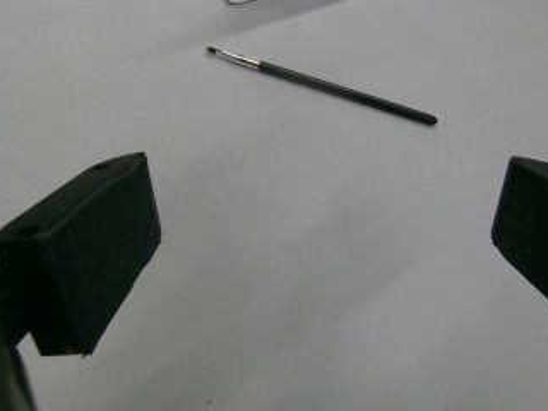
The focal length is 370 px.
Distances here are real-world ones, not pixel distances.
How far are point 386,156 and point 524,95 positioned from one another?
0.121m

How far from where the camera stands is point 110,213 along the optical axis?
78mm

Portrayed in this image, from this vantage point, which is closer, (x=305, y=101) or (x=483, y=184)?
(x=483, y=184)

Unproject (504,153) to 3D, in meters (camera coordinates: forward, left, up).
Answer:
(0.213, -0.139, 0.032)

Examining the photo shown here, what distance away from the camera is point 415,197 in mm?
195

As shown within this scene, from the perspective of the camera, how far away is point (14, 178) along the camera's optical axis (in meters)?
0.192

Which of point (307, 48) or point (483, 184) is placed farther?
point (307, 48)

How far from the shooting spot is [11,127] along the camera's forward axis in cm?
20.8

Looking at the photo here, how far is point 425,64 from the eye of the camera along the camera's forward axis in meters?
0.250

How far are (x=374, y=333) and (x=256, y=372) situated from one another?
0.053 m

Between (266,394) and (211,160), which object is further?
(211,160)

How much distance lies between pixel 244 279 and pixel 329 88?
13.3 cm

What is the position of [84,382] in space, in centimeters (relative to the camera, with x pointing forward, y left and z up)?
(14.7, 7.2, -6.8)

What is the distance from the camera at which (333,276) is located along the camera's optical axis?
0.563ft

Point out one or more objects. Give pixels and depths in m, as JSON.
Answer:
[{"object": "brush", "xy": [317, 83], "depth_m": 0.233}]

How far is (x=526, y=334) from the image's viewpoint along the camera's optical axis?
0.160m

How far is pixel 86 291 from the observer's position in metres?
0.071

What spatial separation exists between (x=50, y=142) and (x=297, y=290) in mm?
150
